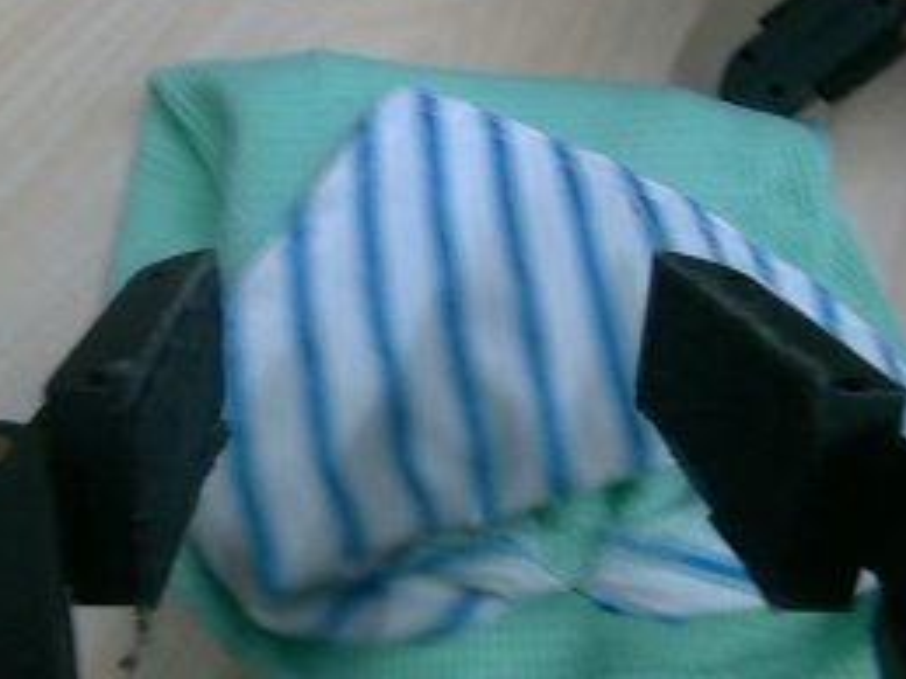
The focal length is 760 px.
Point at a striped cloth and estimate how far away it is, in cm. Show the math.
Location: (435, 306)
Opposite edges: (267, 250), (743, 607)
Apparent size = √((743 - 267)² + (607 - 250)²) = 595 px
True size ≈ 11.2 cm
Depth = focal length × true size / apparent size = 760 × 11.2 / 595 = 14.3 cm
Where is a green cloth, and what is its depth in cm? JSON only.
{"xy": [250, 120], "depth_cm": 15.9}
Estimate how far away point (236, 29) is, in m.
0.19
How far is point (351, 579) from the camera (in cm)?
13.3
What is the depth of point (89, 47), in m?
0.18
